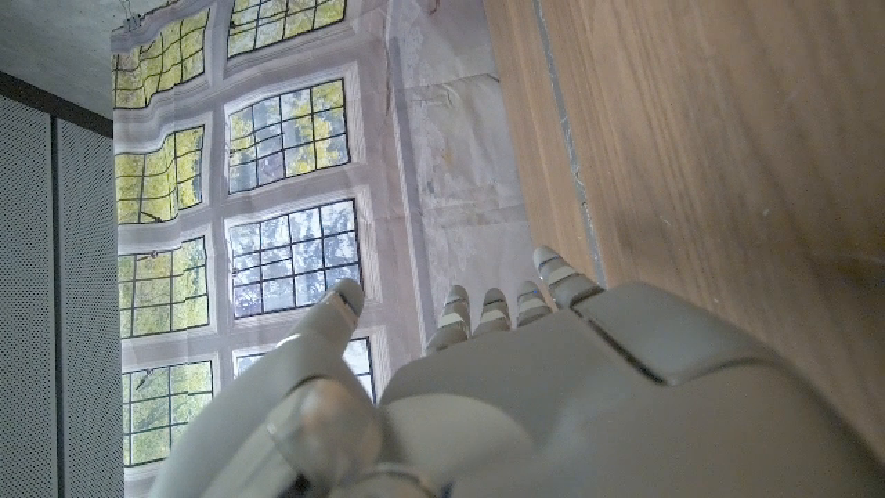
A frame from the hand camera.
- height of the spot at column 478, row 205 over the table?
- 3.1 inches
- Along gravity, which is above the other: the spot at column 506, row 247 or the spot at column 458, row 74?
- the spot at column 458, row 74
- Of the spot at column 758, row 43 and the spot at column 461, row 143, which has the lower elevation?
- the spot at column 758, row 43
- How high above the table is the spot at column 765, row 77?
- 0.0 inches
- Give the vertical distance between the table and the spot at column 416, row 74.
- 5.9 inches
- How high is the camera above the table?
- 3.9 inches
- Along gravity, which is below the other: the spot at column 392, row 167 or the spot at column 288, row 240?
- the spot at column 392, row 167
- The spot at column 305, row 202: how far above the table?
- 15.8 inches
